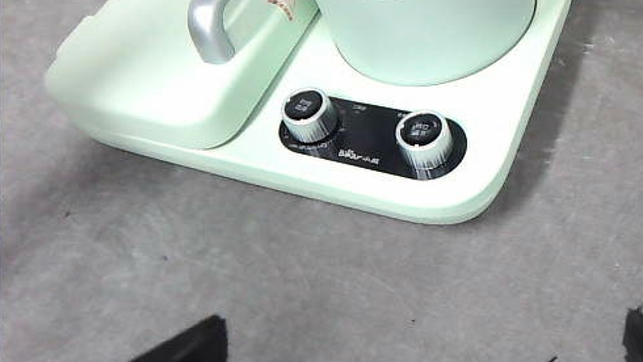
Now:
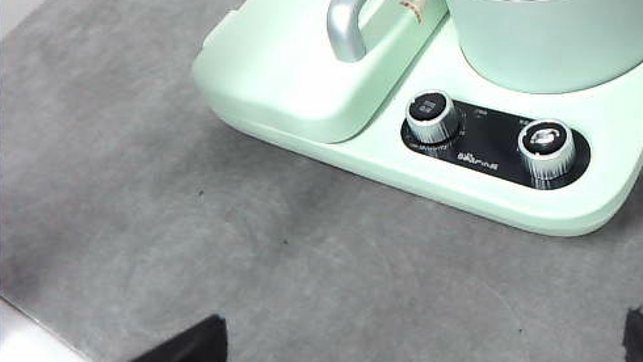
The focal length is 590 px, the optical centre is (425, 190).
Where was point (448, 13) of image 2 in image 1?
[319, 9]
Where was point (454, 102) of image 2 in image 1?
[331, 99]
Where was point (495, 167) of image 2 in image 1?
[376, 161]
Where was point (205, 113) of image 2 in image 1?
[67, 128]
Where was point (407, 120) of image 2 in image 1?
[284, 120]
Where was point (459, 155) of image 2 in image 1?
[340, 152]
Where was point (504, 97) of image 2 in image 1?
[380, 91]
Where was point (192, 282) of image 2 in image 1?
[63, 311]
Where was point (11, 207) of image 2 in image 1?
out of view
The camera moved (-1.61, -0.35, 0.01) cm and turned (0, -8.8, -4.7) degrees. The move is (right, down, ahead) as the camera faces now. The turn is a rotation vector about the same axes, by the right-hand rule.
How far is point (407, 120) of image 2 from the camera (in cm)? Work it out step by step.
Match in image 1: (284, 120)
Lens distortion: small
Without the rotation = (284, 120) rotated by (0, 8.8, 4.7) degrees = (383, 114)
Disparity in x = 383 - 407 = -24 px
Pixels from centre = 383 - 425 = -42 px
Depth = (focal length * move right - pixels from centre * move ahead) / disparity = (590 * (-1.61) - (-42) * 0.01) / (-24) = (-949.9 - (-0.42)) / (-24) = -949.48 / (-24) = 39.6 cm
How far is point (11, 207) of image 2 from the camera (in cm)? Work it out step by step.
Match in image 1: out of view, so can't triangulate
Depth by eye ≈ 58.2 cm
